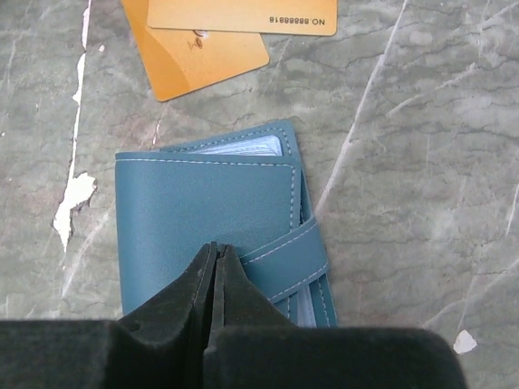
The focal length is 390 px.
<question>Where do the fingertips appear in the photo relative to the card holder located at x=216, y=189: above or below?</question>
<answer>below</answer>
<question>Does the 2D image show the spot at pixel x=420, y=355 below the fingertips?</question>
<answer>yes</answer>
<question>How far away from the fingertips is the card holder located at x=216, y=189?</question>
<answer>1.0in</answer>
